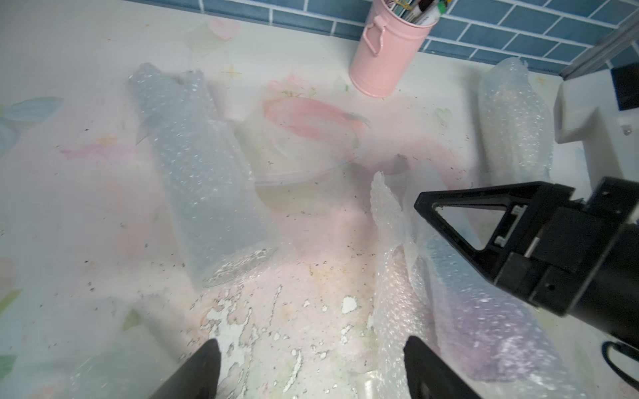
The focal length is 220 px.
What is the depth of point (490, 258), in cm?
13.8
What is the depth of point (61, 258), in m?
0.237
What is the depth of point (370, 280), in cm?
29.7
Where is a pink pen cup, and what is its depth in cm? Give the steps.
Pixel: (384, 58)
Edges: (360, 40), (409, 63)
Apparent size = √((409 - 360)² + (63 - 40)²) = 54 px
Real size ≈ 8.6 cm
Depth = focal length × real size / apparent size = 220 × 8.6 / 54 = 35.0 cm
